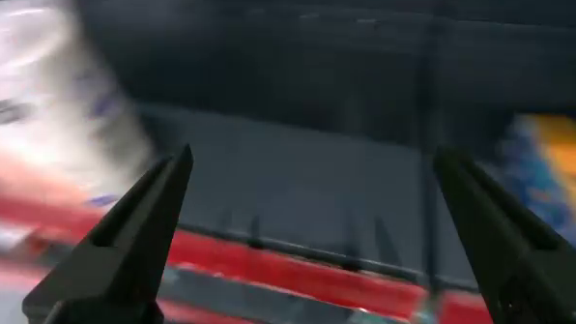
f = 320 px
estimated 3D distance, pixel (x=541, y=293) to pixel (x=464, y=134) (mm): 309
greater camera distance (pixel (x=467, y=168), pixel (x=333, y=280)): pixel (x=333, y=280)
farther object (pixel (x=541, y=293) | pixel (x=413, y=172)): pixel (x=413, y=172)
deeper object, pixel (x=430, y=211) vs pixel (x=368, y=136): pixel (x=368, y=136)
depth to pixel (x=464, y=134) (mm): 341
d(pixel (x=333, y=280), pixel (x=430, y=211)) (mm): 109
